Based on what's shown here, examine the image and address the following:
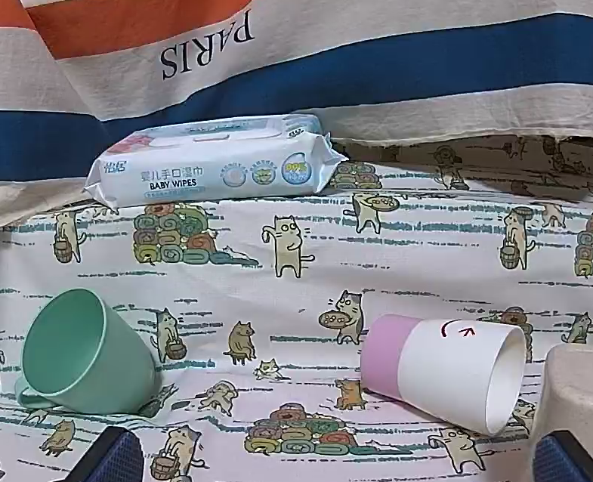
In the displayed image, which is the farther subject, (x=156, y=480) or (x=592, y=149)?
(x=592, y=149)

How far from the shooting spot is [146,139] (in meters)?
0.41

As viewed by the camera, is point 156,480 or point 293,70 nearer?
point 156,480

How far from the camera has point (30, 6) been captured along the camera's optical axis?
1.180ft

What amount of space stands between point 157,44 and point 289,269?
26.7 centimetres

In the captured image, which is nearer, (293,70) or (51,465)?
(51,465)

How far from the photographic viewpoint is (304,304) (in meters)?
0.39

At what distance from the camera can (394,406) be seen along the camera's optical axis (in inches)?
13.12

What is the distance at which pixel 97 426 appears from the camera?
0.31m

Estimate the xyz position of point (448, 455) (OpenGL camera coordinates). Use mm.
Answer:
(99, -139, -270)

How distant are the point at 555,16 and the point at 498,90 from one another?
9.3cm

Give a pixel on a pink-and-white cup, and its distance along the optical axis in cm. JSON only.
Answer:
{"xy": [447, 370], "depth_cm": 28.3}

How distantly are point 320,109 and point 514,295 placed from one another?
0.846ft

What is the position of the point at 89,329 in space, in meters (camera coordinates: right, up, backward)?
(-0.174, -0.069, -0.355)

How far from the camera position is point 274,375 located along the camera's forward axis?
1.275 ft

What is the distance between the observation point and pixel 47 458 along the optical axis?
10.48 inches

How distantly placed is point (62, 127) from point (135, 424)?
0.932 feet

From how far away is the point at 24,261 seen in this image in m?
0.39

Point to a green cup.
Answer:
(88, 355)
